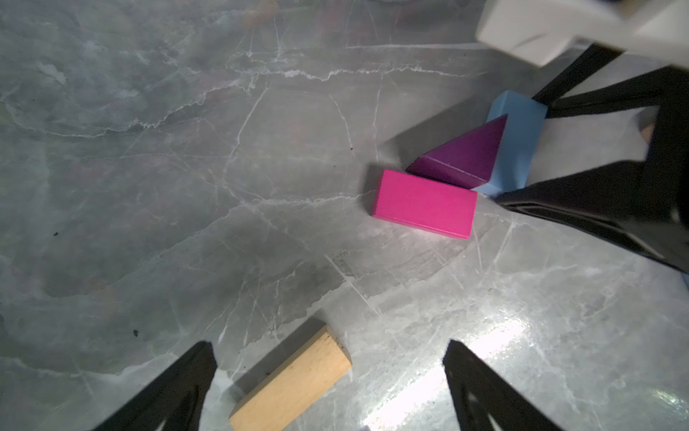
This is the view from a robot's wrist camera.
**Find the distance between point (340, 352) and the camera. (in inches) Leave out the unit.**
5.7

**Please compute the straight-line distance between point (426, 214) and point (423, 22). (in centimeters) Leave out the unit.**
13.9

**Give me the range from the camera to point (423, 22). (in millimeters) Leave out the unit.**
181

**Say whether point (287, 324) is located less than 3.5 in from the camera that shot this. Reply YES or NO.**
NO

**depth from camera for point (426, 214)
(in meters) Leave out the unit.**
0.151

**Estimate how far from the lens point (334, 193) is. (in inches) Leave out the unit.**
6.6

